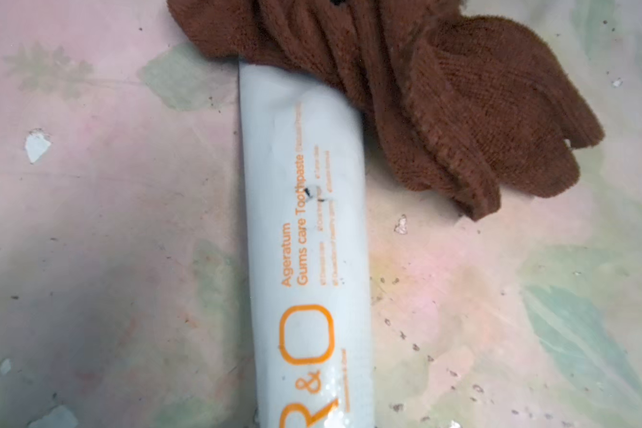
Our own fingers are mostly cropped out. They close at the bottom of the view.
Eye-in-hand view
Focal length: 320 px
- How should I move, left or right, to get my gripper in line with the brown cloth located at <443, 92>? Return JSON.
- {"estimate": "right"}
- whats the distance to the white toothpaste tube located at <308, 252> from the gripper fingers
[inches] Return JSON.
- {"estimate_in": 1.9}
- Tell me the along-axis distance from the gripper's tips to the brown cloth located at <443, 92>. [inches] Return JSON.
- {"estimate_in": 1.6}
